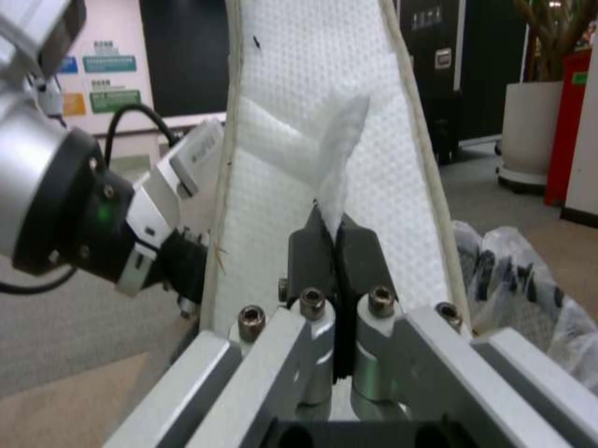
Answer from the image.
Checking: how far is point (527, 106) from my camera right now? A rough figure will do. About 65 in from the camera.
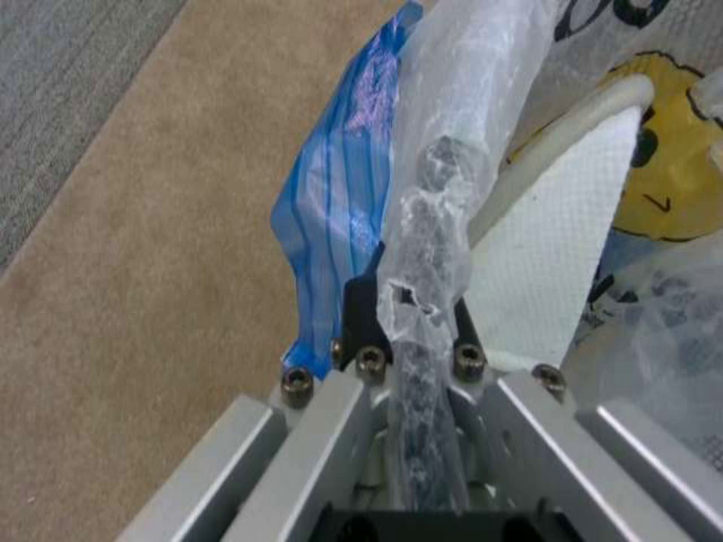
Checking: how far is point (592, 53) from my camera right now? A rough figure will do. About 6 in from the camera.
